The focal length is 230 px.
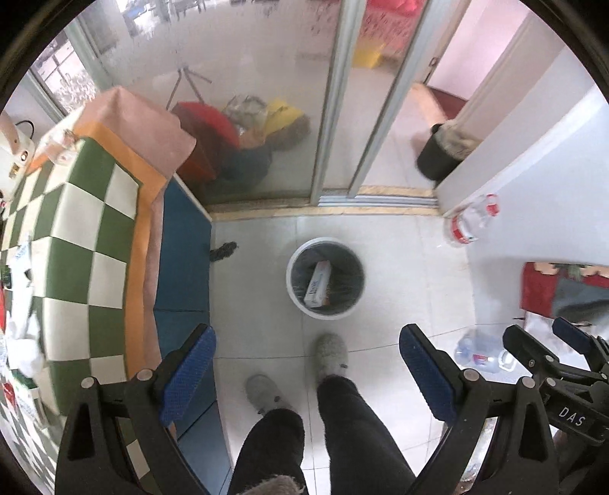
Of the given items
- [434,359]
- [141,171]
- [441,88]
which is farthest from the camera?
[441,88]

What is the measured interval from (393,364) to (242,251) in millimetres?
810

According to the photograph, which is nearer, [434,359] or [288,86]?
[434,359]

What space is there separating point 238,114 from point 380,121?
39.4cm

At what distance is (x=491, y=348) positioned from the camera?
2.427 feet

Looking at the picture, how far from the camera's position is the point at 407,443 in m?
0.786

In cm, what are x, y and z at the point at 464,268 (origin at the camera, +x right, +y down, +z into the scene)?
(81.1, 6.0, 101.4)

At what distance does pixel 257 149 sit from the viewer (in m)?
0.656

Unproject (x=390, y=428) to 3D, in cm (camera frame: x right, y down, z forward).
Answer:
(37.8, 78.5, 80.8)

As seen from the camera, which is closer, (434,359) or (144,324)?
(434,359)

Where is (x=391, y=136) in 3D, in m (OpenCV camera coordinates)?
(0.490, -0.698, 1.171)

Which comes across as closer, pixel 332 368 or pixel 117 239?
pixel 117 239

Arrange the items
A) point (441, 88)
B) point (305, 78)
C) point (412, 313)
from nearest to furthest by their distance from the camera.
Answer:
point (305, 78)
point (412, 313)
point (441, 88)

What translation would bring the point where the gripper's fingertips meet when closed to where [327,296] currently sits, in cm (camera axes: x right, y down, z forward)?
(6.6, 9.9, 65.2)

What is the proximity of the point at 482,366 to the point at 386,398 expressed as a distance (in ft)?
1.504

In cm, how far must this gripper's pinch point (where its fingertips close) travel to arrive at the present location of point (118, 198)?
36.0

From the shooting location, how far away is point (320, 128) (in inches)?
22.36

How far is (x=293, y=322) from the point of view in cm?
90.5

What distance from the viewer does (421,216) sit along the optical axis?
41.59 inches

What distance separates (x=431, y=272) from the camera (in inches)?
39.04

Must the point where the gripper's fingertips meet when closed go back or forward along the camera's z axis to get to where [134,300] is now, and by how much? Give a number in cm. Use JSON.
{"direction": "forward", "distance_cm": 18.3}

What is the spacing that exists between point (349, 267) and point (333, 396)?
42.7cm

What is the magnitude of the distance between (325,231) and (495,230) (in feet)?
2.623

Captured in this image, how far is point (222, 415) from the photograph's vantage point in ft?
2.524

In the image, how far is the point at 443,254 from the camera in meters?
1.019

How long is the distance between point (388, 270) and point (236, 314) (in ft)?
2.193

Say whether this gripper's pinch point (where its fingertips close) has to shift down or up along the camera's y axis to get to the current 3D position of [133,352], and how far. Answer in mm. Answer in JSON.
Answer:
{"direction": "down", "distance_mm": 125}
